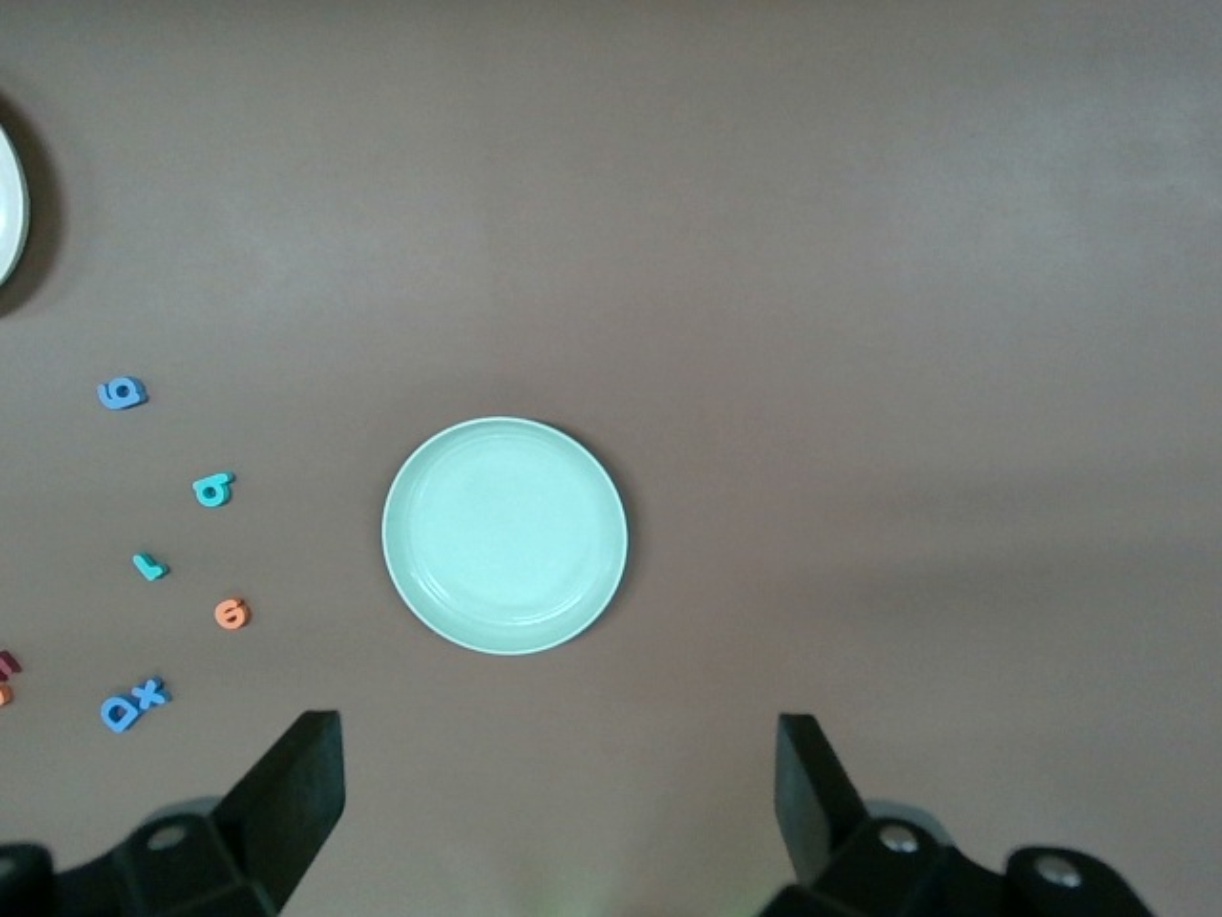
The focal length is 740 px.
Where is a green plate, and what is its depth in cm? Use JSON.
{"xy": [506, 537], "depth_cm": 61.5}
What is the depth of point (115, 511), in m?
0.63
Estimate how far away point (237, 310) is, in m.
0.60
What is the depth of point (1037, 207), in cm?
56.0
